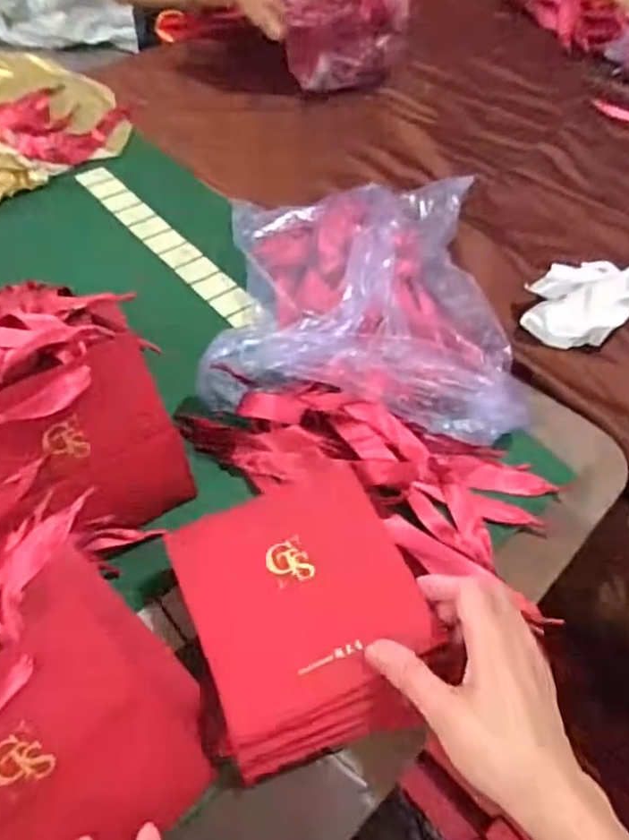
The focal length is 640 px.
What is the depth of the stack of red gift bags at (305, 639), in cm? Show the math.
Edges: (265, 492), (354, 740)
Real span: about 17.2 cm
Apparent span = sqrt((354 - 265)^2 + (740 - 492)^2) = 263 px
Distance = focal length * real span / apparent span = 640 * 17.2 / 263 = 41.9 cm
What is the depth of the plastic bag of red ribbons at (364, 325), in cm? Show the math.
Edges: (198, 393), (523, 393)
Real span: about 30.1 cm
Apparent span = 523 - 198 = 325 px
Distance = focal length * real span / apparent span = 640 * 30.1 / 325 = 59.3 cm
